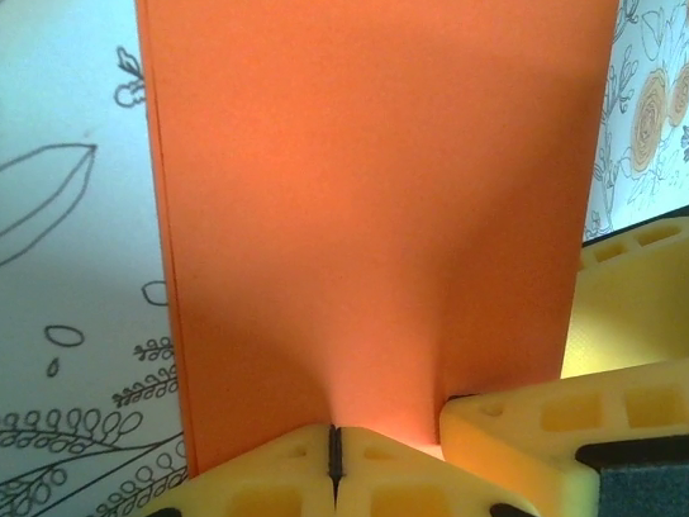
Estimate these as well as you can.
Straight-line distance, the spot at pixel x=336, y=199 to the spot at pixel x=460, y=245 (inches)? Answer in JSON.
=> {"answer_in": 1.3}
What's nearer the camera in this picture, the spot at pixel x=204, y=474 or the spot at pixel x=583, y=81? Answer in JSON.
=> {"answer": "spot at pixel x=204, y=474"}
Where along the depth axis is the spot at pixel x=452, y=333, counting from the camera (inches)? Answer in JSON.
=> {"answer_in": 4.1}
